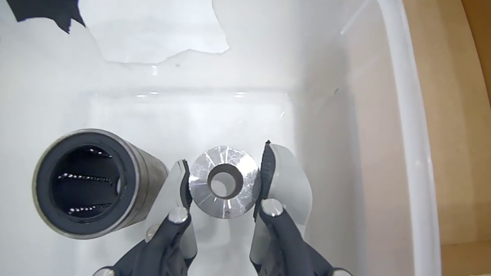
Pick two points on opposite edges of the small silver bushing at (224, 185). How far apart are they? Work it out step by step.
Physical size ≈ 3.9 cm
Opposite edges: (224, 145), (224, 218)
Apparent size = 218 − 145 = 73 px
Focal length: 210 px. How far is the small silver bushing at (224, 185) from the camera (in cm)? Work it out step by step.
Distance = focal length × physical size / apparent size = 210 × 3.9 / 73 = 11.2 cm
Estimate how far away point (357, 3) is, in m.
0.093
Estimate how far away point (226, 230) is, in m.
0.162
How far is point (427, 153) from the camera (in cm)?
7.4
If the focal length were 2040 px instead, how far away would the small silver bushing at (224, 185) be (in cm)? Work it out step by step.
Distance = focal length × physical size / apparent size = 2040 × 3.9 / 73 = 109.0 cm
